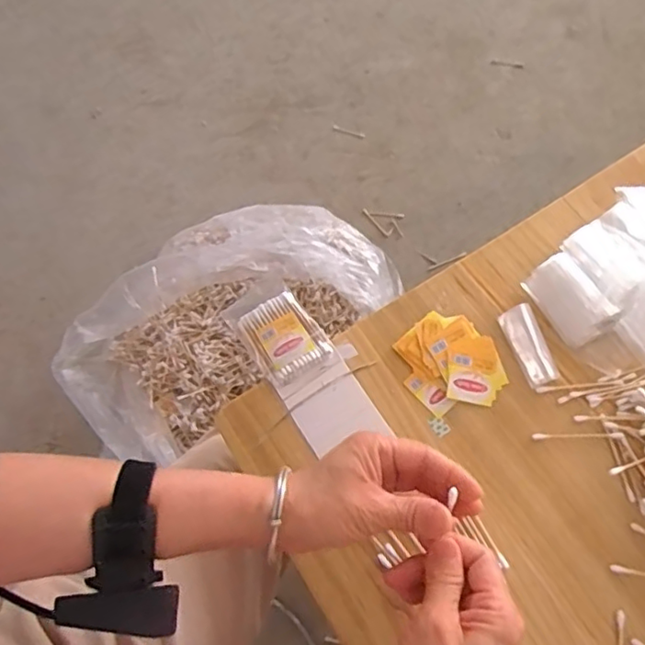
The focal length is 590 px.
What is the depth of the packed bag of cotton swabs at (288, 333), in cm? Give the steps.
Endpoints: (262, 302), (309, 377)
Actual size ≈ 7.4 cm
Size in pixels = sqrt((309 - 262)^2 + (377 - 302)^2) = 89 px
Depth = focal length * actual size / size in pixels = 590 * 7.4 / 89 = 49.1 cm
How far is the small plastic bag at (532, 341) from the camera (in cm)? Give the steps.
Endpoints: (511, 308), (547, 384)
Actual size ≈ 6.9 cm
Size in pixels = sqrt((547 - 511)^2 + (384 - 308)^2) = 84 px
Depth = focal length * actual size / size in pixels = 590 * 6.9 / 84 = 48.5 cm
